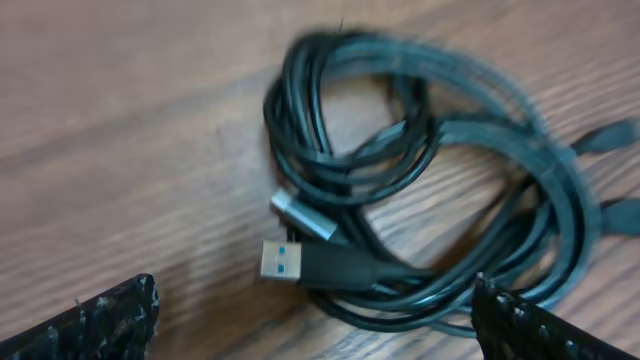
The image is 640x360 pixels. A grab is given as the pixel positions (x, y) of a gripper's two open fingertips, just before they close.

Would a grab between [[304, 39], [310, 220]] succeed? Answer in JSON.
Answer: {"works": false, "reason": "finger_hits_object"}

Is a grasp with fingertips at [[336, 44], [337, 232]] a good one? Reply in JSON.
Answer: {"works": false, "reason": "finger_hits_object"}

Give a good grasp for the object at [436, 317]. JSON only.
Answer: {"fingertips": [[265, 80], [426, 187]]}

